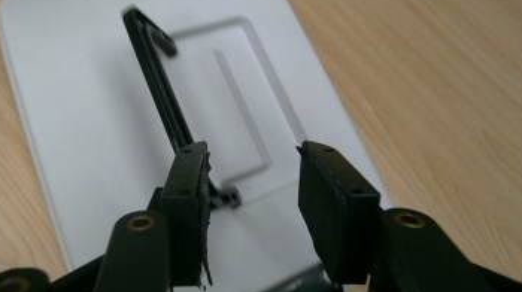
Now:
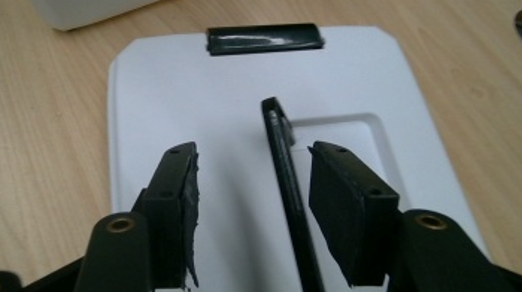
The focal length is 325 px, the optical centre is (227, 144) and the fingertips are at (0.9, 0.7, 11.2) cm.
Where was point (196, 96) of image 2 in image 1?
[83, 26]
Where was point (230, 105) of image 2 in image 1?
[111, 31]
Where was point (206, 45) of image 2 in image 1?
out of view
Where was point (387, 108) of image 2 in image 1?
[254, 8]
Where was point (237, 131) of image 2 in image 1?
[121, 53]
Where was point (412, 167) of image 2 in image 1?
[283, 57]
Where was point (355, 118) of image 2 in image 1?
[229, 23]
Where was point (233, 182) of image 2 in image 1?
[132, 93]
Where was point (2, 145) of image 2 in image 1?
out of view
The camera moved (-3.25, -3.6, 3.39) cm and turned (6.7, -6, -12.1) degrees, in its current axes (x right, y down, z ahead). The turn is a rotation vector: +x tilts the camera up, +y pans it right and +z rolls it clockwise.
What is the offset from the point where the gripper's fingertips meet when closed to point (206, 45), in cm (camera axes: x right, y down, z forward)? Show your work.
Same point in image 1: out of view, so can't triangulate
Estimated depth: about 19.3 cm
Right of the camera = (x - centre x) * depth / focal length = (206 - 227) * 19.3 / 325 = -1.2 cm
Down from the camera = (y - centre y) * depth / focal length = (45 - 144) * 19.3 / 325 = -5.9 cm
From the fingertips = (right, down, depth) - fingertips = (-1.2, -5.9, 19.3) - (0.9, 0.7, 11.2) = (-2.1, -6.6, 8.1) cm
Between the fingers? no
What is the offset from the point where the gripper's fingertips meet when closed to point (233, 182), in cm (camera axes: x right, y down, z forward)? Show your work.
Same point in image 1: (132, 93)
Lens distortion: small
Without the rotation = (132, 93) rotated by (-6.7, 6, 12.1) degrees = (177, 117)
Parallax in y = 117 - 182 = -65 px
Pixels from centre = 117 - 144 = -27 px
Depth = (focal length * move down - pixels from centre * move ahead) / parallax = (325 * (-3.6) - (-27) * 3.39) / (-65) = (-1170 - (-91.53)) / (-65) = -1078.47 / (-65) = 16.6 cm
Right of the camera = (x - centre x) * depth / focal length = (233 - 227) * 16.6 / 325 = 0.3 cm
Down from the camera = (y - centre y) * depth / focal length = (182 - 144) * 16.6 / 325 = 1.9 cm
From the fingertips = (right, down, depth) - fingertips = (0.3, 1.9, 16.6) - (0.9, 0.7, 11.2) = (-0.6, 1.2, 5.4) cm
Between the fingers? no
